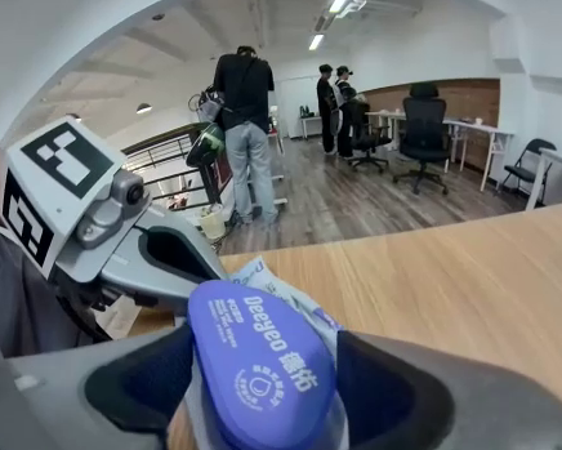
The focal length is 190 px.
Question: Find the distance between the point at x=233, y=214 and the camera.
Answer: 2.06 m

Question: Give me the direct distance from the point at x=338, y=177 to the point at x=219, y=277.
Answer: 2.73 m

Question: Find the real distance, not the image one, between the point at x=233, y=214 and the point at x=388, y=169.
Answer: 2.34 m

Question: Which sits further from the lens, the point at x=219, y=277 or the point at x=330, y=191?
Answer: the point at x=330, y=191

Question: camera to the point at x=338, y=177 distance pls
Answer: 2.65 m

